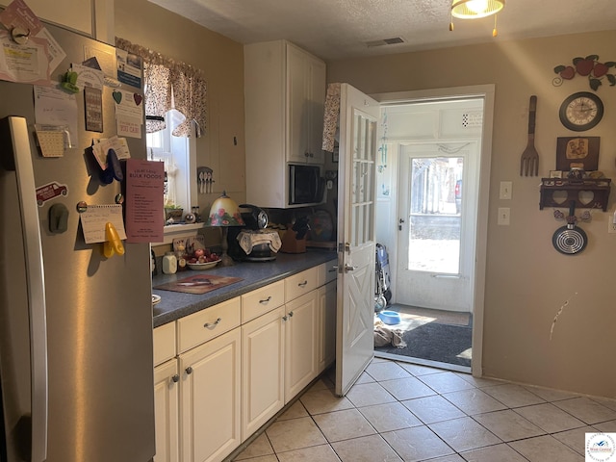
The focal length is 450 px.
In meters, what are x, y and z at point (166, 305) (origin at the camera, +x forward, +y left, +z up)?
(1.81, 0.56, -0.30)

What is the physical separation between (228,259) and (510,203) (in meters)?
1.92

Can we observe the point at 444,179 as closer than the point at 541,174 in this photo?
No

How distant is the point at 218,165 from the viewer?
291cm

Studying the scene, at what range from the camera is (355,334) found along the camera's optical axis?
3.14 meters

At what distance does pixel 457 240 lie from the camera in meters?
4.84

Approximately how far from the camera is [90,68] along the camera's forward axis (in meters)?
1.18

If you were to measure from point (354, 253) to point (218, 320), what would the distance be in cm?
123

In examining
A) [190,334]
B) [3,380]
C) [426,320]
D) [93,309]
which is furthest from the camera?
[426,320]

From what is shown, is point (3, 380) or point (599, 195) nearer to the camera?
point (3, 380)

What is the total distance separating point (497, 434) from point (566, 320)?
99 cm

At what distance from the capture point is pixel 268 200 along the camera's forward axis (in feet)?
10.3

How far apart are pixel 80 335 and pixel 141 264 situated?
264 millimetres

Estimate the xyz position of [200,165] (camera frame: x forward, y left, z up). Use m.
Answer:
(2.76, 0.65, 0.40)

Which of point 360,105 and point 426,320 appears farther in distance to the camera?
point 426,320

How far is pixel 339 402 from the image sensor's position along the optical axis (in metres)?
2.87

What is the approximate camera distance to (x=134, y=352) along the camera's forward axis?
1370 mm

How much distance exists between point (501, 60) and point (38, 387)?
3.14 meters

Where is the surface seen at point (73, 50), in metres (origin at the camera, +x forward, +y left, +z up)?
(1.13, 0.58, 0.45)

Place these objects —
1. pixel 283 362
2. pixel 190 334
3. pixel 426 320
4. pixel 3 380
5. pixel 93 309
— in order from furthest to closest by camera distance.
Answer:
pixel 426 320, pixel 283 362, pixel 190 334, pixel 93 309, pixel 3 380

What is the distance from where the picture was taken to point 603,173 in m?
2.83

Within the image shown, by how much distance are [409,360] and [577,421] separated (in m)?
1.18

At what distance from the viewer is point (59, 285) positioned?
1.13 metres
